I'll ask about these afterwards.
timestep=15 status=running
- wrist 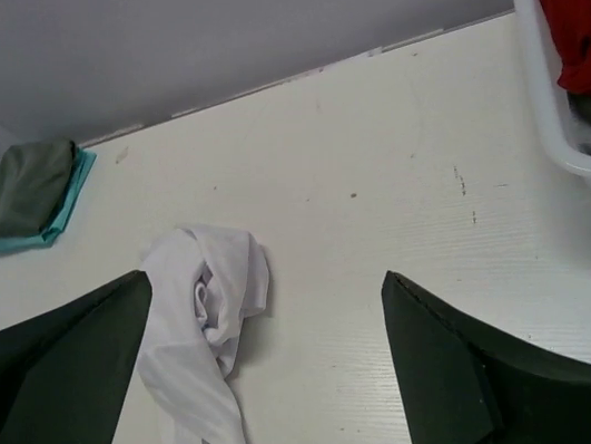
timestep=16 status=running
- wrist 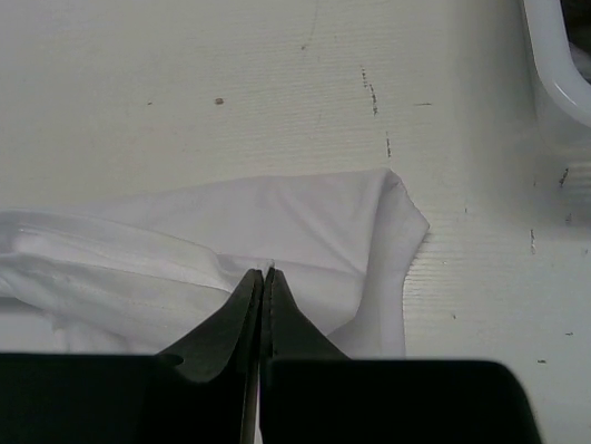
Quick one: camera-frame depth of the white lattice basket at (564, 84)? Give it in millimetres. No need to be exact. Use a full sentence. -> The z-distance from the camera to the white lattice basket at (564, 84) is 178 mm.
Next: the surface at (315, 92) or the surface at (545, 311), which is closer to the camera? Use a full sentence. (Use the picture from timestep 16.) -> Of the surface at (545, 311) and the surface at (315, 92), the one nearer the lens is the surface at (545, 311).
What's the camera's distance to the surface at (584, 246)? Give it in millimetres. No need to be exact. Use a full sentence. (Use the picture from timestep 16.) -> The surface at (584, 246) is at a depth of 255 mm.
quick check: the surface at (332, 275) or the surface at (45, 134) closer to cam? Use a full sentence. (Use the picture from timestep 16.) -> Checking the surface at (332, 275) against the surface at (45, 134), the one with less depth is the surface at (332, 275).
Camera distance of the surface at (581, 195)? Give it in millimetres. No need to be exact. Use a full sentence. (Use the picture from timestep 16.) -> The range from the camera to the surface at (581, 195) is 263 mm.
